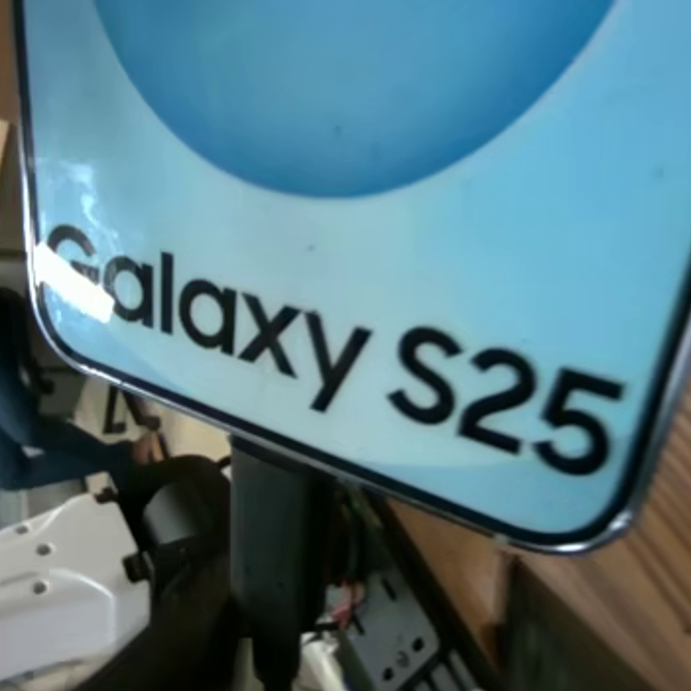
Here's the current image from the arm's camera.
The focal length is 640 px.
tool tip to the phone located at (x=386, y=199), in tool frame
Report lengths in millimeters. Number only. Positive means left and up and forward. [-1, +61, -19]
